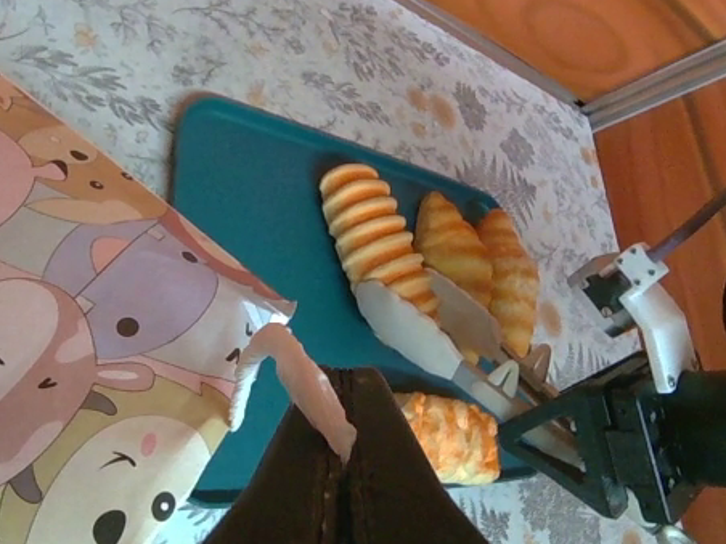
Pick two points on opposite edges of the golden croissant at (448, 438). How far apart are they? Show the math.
True size ≈ 5.6 cm
Edge pixels: (448, 398), (448, 482)
Size in the image = 482 − 398 = 84 px
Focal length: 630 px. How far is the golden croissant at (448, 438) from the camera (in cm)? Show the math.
Depth = focal length × true size / size in the image = 630 × 5.6 / 84 = 42.0 cm
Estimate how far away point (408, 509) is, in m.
0.06
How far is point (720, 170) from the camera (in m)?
0.82
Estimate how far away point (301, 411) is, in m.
0.08
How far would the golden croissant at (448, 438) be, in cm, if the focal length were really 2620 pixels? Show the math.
Depth = focal length × true size / size in the image = 2620 × 5.6 / 84 = 174.7 cm
